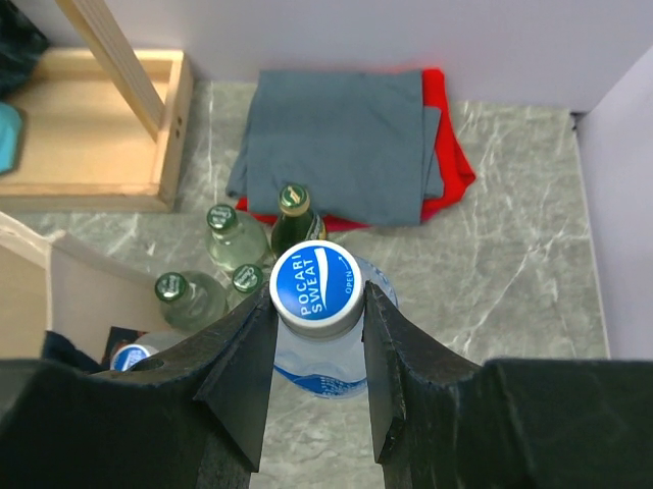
Quick sanity check: point (x=466, y=421) more than 0.7 in out from the camera?
yep
What's the camera depth reading for point (x=202, y=257)? Report lengths in inches.
21.0 in
What depth would a depth sensor at the camera report for point (x=555, y=258)? Report lengths in inches.
21.5 in
Give the depth of point (x=68, y=260) relative to the camera. Report lengths in inches.
11.0 in
depth of point (x=114, y=232) relative to point (x=198, y=303), how much more
Report lengths in inches.
6.5 in
If I'm looking through this camera, how far away is point (x=78, y=117)? Report lengths in inches.
23.5 in
Next, the distance between point (x=202, y=257) and point (x=114, y=232). Report lengths in inches.
5.0 in
dist point (x=466, y=421) to point (x=555, y=258)? Report lengths in inches.
23.0 in
